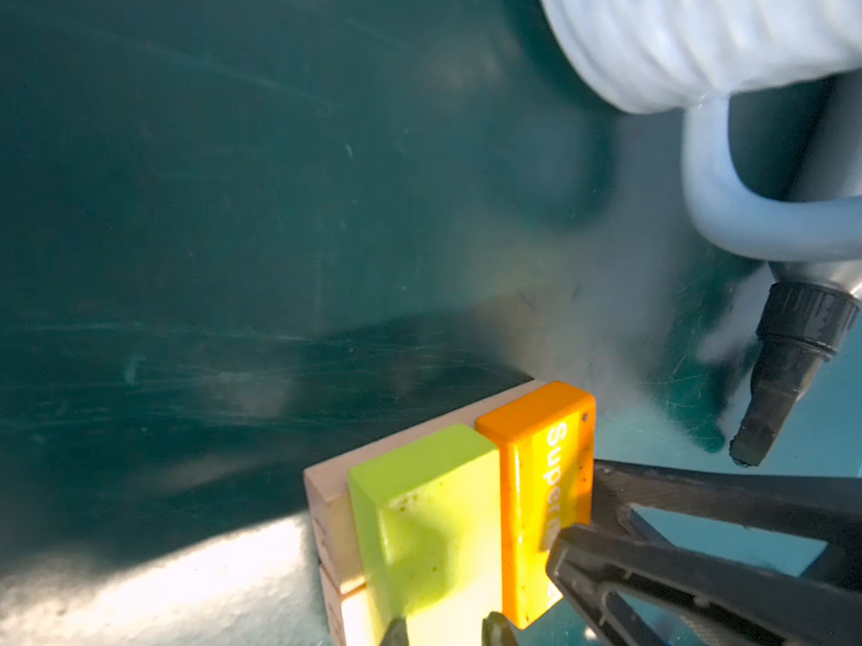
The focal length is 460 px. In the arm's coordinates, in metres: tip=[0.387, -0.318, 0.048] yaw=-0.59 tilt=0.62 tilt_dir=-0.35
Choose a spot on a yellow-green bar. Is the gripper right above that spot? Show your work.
Yellow-green bar: at (421, 525)
Where the gripper would land: (417, 611)
Error right in the image ≈ 0.001 m
Error up in the image ≈ 0.020 m
Image right, in the arm's axes = (cos(yaw), sin(yaw)) = (cos(-0.59), sin(-0.59)) = (0.831, -0.556)
Image up, in the arm's axes = (-sin(yaw), cos(yaw)) = (0.556, 0.831)
Move = error right · image right + error up · image up = 0.001 · (0.831, -0.556) + 0.020 · (0.556, 0.831) = (0.012, 0.016) m
New position = tip + move = (0.387, -0.318) + (0.012, 0.016) = (0.399, -0.302) m
Length of the move = √(0.012² + 0.016²) = 0.02000 m
Lined up (within 0.02 m)? 0.02000 ≥ 0.02, so no
